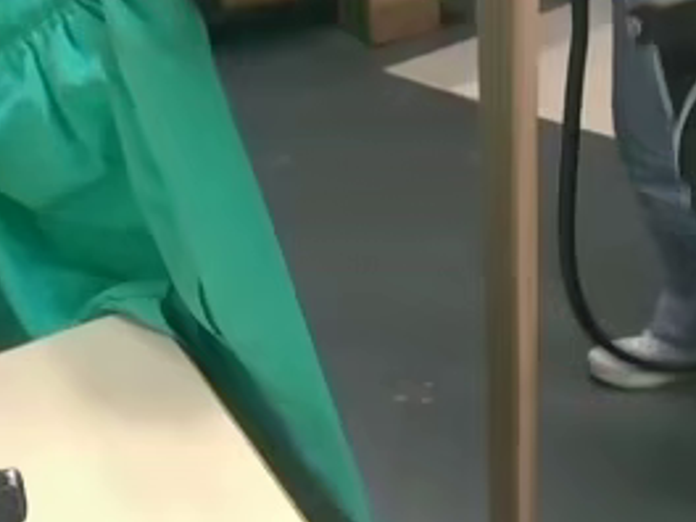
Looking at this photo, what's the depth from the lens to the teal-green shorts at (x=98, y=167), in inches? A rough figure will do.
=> about 19 inches
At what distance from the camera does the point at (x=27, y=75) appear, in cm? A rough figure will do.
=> about 46 centimeters
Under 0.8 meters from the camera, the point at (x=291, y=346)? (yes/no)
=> yes
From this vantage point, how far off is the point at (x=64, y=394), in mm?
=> about 471 millimeters
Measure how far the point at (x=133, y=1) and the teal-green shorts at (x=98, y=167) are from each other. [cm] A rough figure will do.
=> about 9 centimeters
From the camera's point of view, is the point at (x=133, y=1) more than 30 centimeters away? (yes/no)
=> yes
